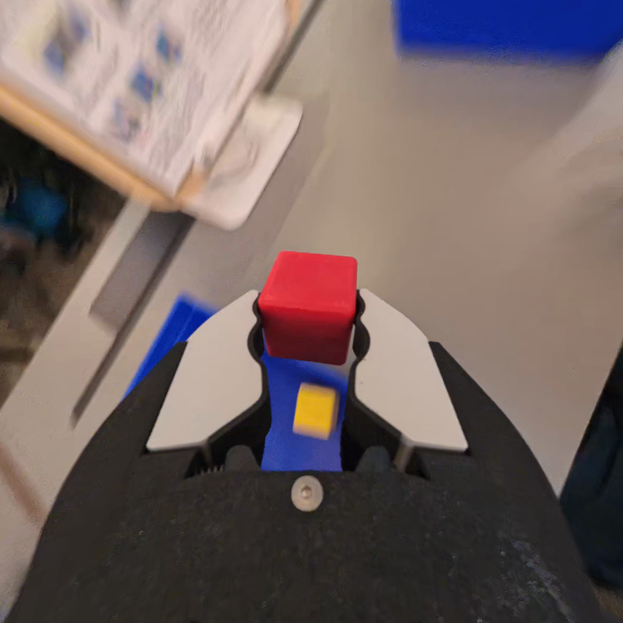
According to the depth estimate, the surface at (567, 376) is 26.6 centimeters from the camera.
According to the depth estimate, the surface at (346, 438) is 30.4 centimeters from the camera.
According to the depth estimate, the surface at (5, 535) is 41.8 centimeters from the camera.
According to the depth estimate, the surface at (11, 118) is 22.1 centimeters from the camera.
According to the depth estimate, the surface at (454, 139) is 35.7 centimeters from the camera.
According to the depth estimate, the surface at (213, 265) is 42.4 centimeters from the camera.
